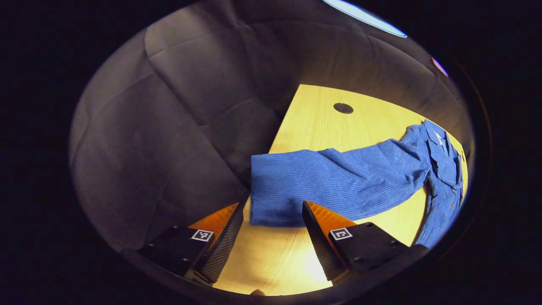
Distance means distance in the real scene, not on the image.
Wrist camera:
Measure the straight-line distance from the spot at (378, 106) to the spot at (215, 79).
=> 49.8 cm
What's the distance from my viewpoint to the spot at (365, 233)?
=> 6.0 cm
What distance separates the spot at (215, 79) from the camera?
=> 30.5 cm
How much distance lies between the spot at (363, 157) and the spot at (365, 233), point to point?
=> 20.0 cm
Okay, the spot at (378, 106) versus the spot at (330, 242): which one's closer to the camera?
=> The spot at (330, 242)
